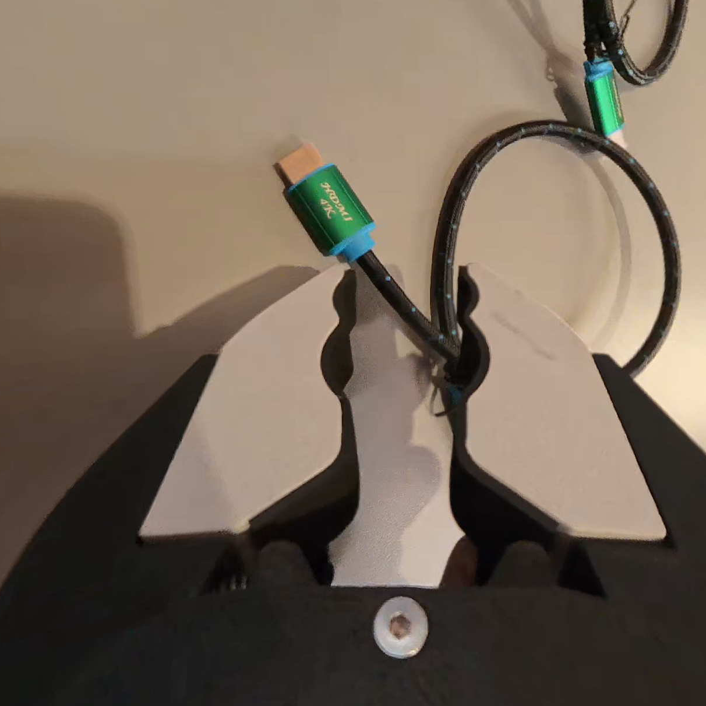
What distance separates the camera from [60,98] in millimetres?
146

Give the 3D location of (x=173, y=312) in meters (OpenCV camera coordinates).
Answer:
(-0.055, -0.015, 0.157)

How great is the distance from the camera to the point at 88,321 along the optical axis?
0.496 feet

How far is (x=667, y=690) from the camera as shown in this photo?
0.150 ft

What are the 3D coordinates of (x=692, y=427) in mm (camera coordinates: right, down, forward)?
(174, 36, 223)

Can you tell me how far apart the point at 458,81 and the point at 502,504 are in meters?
0.180

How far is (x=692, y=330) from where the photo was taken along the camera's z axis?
0.730 ft

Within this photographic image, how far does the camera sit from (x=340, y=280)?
11.8cm

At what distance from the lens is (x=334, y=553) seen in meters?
0.174

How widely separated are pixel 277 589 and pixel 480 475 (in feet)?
0.102

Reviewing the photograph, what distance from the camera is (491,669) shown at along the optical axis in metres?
0.049

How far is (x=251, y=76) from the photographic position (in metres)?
0.160

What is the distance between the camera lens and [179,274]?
0.157 m

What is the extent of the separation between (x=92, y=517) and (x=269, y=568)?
2.7cm

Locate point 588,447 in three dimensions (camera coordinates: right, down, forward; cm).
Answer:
(3.8, 1.4, 7.2)
